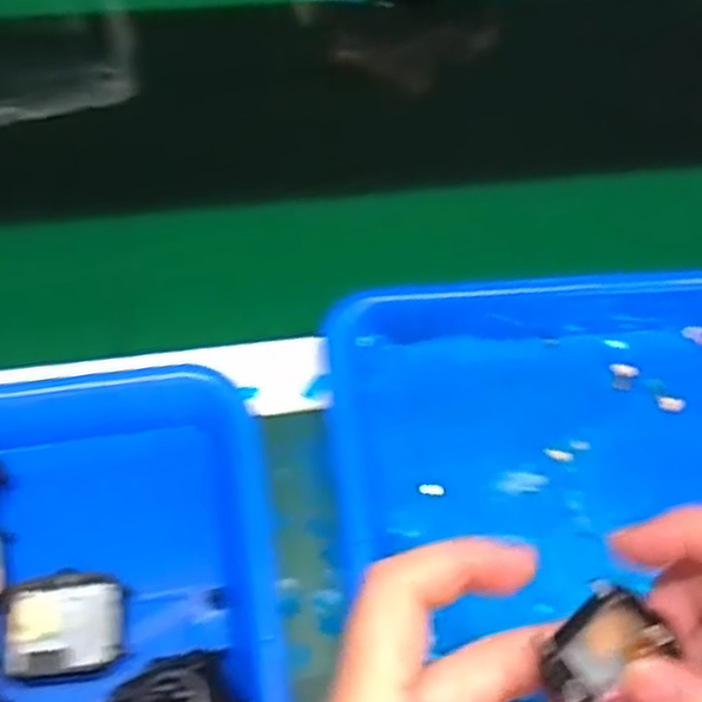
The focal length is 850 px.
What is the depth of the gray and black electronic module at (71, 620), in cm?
32.4
